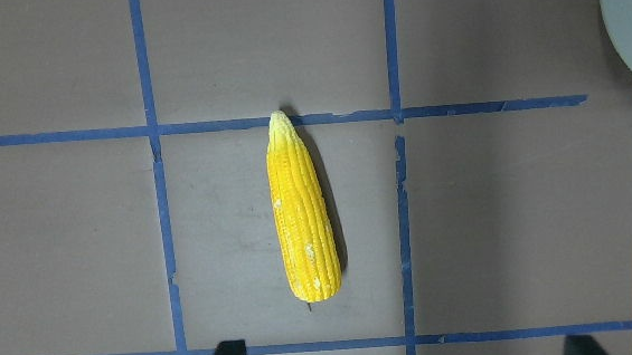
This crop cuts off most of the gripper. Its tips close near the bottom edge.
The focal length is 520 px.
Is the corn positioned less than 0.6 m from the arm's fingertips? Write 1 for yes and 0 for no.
1
